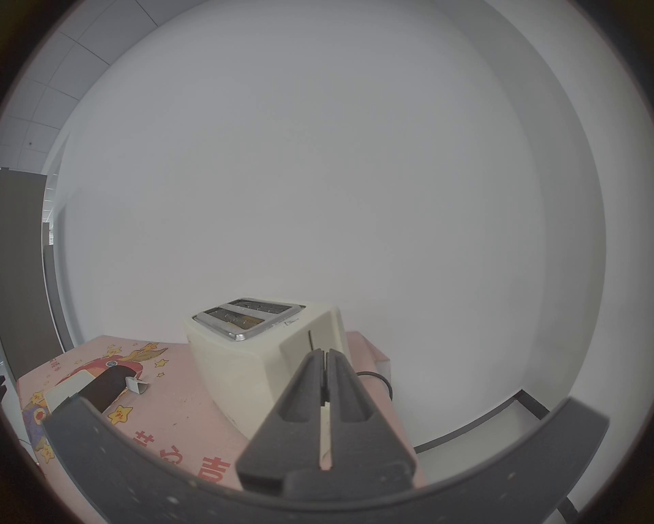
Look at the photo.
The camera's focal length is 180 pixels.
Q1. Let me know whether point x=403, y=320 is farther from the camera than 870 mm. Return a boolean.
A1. false

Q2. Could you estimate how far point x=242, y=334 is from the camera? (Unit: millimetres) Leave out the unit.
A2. 143

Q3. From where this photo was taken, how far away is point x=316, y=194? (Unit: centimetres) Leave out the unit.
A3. 37.2

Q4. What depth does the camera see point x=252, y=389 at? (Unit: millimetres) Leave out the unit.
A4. 123

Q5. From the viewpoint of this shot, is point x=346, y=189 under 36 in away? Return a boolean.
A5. true

